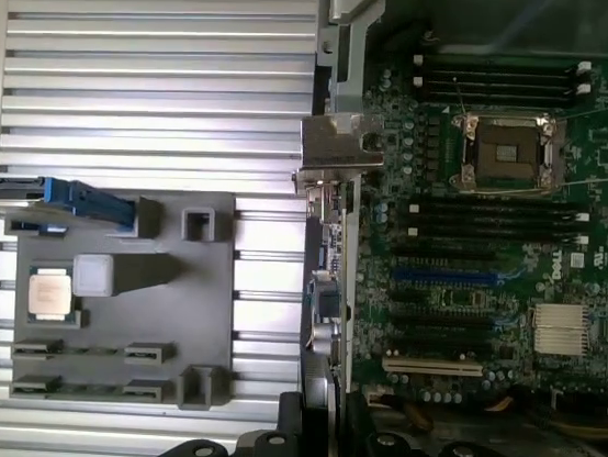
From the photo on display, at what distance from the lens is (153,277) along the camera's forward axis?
37.3 cm

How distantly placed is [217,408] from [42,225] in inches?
9.52

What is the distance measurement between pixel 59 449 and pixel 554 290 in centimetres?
49.9

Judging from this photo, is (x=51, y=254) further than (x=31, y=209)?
Yes

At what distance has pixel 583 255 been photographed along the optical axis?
1.308 ft

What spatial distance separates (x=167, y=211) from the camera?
422 mm

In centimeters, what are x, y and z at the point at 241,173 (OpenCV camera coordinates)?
(-6.2, -5.5, 42.9)

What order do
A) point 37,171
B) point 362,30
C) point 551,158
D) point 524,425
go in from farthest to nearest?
point 37,171 > point 551,158 > point 524,425 > point 362,30

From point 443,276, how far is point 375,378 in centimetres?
11.2

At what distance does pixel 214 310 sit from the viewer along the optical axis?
16.31 inches

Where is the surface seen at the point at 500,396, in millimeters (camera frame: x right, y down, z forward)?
(168, 143, 370)

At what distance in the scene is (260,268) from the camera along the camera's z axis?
0.42m

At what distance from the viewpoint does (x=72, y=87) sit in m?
0.44

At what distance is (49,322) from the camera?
40.1 centimetres

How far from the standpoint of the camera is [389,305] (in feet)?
1.30

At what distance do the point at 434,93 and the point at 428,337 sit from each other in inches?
8.82

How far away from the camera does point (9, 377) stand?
417mm

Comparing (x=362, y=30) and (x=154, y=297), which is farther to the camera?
(x=154, y=297)

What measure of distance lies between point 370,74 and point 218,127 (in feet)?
0.51

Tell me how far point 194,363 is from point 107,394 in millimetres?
85

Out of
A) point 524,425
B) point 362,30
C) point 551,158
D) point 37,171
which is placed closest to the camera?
point 362,30

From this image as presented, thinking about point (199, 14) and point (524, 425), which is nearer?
point (524, 425)

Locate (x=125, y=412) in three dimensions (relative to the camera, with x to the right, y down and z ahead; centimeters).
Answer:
(-17.6, 18.1, 41.2)
